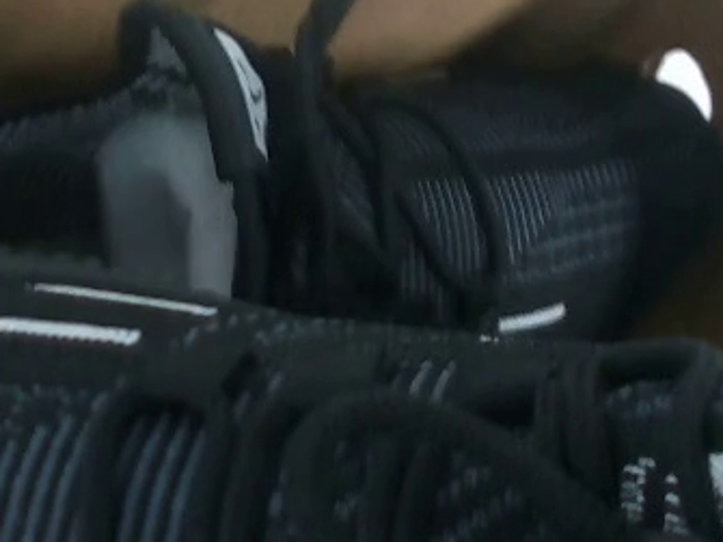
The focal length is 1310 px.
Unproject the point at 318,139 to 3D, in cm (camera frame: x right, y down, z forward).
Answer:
(-0.9, -2.8, 28.1)

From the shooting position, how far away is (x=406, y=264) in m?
0.31

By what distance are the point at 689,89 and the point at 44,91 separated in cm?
19.2

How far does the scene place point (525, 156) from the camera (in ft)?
1.14

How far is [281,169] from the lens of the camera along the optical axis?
28.3 centimetres

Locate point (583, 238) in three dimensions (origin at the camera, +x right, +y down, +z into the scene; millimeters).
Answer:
(58, -8, 355)

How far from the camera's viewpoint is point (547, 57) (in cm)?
42.2

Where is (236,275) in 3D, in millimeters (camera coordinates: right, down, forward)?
(-26, 1, 274)

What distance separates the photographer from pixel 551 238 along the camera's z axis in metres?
0.35

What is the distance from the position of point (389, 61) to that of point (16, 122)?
5.10 inches

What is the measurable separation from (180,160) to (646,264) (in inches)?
5.72

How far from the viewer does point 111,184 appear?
323mm

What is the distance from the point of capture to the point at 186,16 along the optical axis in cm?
26.2

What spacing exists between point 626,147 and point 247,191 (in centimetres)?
14.9

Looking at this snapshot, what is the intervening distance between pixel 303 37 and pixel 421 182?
0.175 ft

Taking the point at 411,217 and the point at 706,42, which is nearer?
the point at 411,217

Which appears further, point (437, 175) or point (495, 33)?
point (495, 33)

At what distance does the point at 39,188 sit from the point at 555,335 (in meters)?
0.14

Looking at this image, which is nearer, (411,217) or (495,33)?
(411,217)

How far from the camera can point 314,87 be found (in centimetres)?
28.4

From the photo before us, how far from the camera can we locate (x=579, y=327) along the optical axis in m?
0.36
